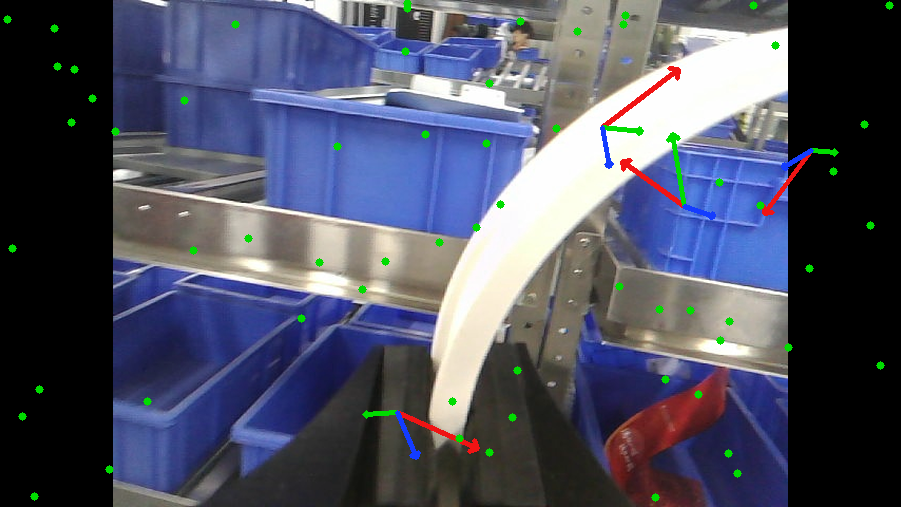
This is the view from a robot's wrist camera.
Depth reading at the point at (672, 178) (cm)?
68.9
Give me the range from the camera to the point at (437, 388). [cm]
9.3
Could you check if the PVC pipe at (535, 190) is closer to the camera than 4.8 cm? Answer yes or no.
no
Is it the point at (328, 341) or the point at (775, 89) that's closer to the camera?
point at (775, 89)
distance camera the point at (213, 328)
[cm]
125.0
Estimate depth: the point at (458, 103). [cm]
73.2
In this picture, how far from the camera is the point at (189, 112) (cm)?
106.4
